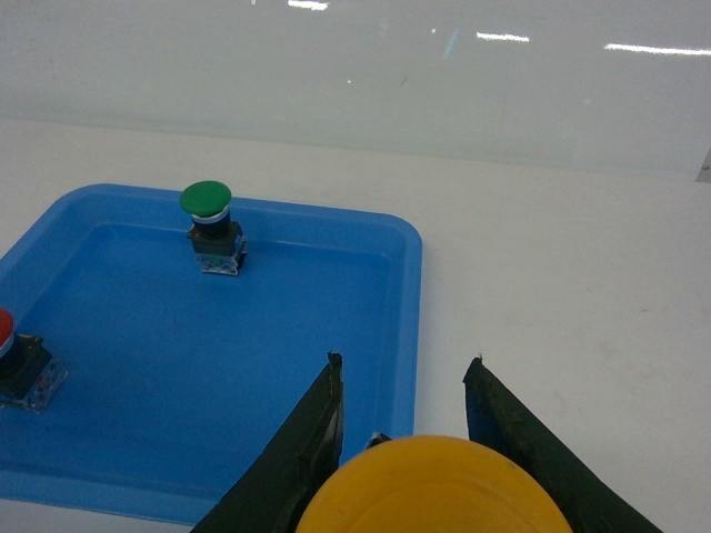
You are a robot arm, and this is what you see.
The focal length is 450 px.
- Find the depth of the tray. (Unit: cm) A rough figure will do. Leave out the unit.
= 33
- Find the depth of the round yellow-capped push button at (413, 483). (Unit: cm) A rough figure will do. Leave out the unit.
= 6
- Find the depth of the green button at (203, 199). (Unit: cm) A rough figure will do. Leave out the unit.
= 33
